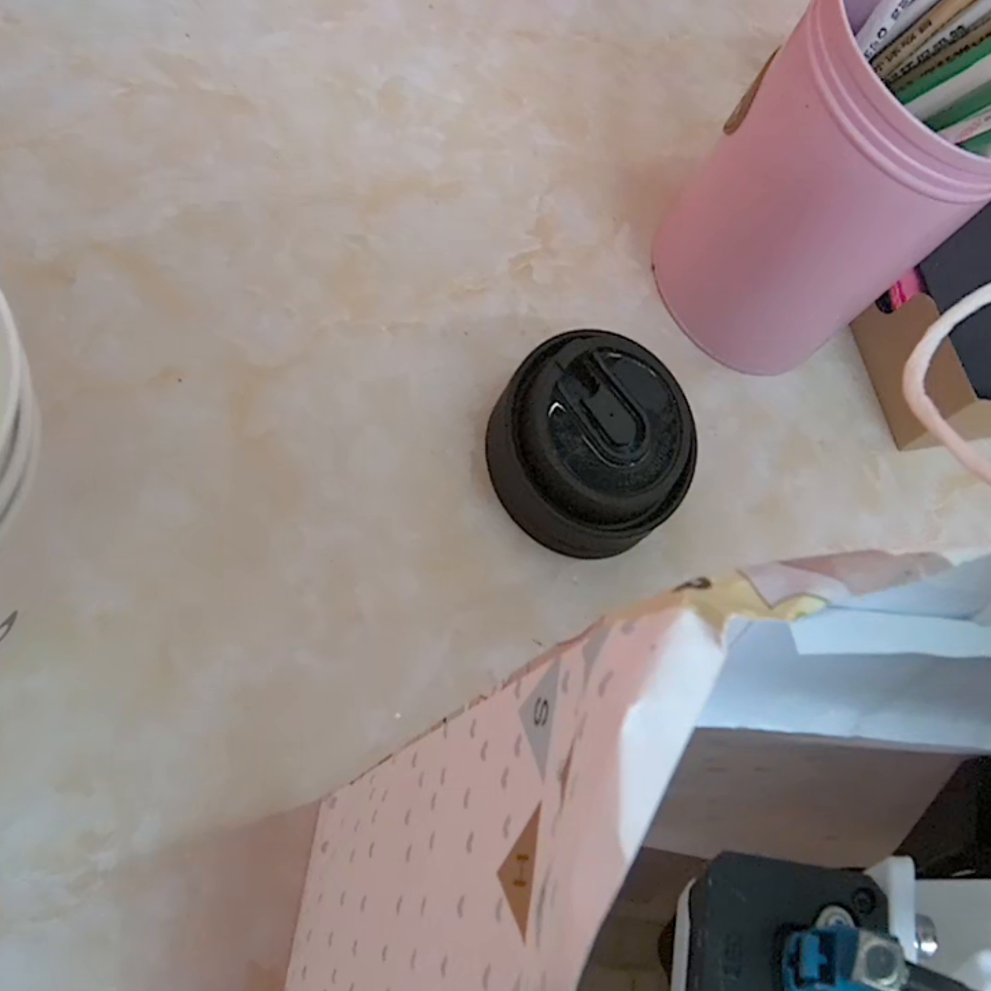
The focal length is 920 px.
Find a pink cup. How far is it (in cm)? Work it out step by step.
Pixel: (825, 193)
Edge pixels: (757, 93), (910, 268)
Size in pixels = sqrt((910 - 757)^2 + (268 - 93)^2) = 232 px
Real size ≈ 9.8 cm
Distance from the camera = focal length * real size / size in pixels = 920 * 9.8 / 232 = 38.9 cm
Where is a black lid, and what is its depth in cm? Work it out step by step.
Pixel: (588, 433)
Edge pixels: (515, 520), (666, 369)
Size in pixels = sqrt((666 - 515)^2 + (520 - 369)^2) = 214 px
Real size ≈ 9.0 cm
Distance from the camera = focal length * real size / size in pixels = 920 * 9.0 / 214 = 38.7 cm
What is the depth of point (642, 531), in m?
0.39
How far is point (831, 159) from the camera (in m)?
0.37
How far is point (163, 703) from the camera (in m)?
0.33
